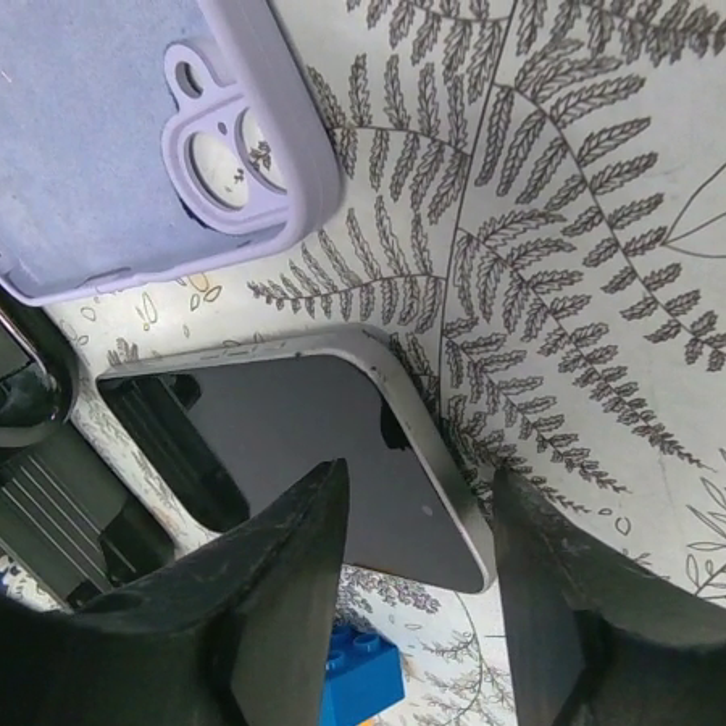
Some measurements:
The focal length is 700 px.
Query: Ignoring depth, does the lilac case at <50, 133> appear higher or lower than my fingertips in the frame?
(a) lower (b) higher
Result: (b)
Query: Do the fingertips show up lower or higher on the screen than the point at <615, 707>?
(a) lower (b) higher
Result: (b)
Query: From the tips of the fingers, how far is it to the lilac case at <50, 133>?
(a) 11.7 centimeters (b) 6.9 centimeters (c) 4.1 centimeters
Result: (a)
